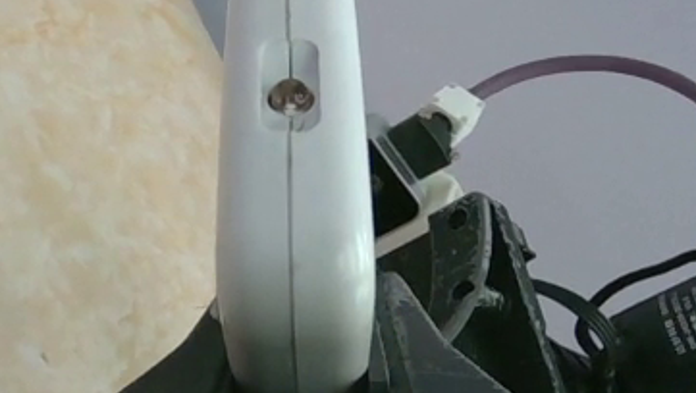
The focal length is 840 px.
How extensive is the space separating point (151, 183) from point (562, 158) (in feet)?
1.24

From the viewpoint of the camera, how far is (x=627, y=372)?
12.50 inches

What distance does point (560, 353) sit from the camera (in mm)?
314

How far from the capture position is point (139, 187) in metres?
0.63

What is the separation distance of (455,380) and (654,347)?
236mm

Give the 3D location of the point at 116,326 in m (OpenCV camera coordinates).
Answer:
(-0.152, 0.085, 0.542)

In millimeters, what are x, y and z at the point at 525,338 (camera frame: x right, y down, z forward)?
(55, 44, 262)

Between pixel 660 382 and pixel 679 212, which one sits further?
pixel 679 212

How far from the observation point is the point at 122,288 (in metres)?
0.56

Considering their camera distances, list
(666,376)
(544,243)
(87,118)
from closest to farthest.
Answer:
(666,376)
(87,118)
(544,243)

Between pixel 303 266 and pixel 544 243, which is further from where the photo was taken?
pixel 544 243

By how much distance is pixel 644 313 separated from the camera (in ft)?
1.06

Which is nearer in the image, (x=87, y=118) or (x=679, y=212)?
(x=87, y=118)

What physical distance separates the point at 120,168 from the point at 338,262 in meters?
0.56

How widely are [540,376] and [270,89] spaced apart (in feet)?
0.61

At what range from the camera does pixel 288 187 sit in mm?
93

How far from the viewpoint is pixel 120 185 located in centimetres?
61.1

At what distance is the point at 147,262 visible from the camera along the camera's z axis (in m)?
0.60

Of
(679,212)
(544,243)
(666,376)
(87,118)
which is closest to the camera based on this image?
(666,376)

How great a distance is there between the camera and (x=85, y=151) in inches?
23.41

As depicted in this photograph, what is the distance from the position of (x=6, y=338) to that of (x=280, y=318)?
42.1 centimetres

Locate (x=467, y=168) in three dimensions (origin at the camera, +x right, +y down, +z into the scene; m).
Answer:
(0.115, -0.028, 0.817)

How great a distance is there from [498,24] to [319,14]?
0.71m
